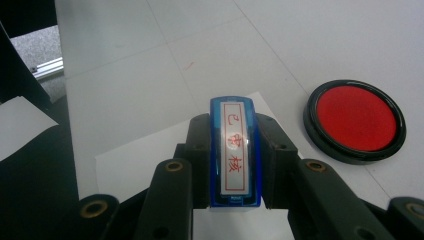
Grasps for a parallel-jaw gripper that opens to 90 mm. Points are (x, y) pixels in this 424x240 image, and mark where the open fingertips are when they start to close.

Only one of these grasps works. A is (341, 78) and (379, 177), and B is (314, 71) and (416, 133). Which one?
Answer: A

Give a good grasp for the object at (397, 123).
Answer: [[304, 86], [402, 166]]

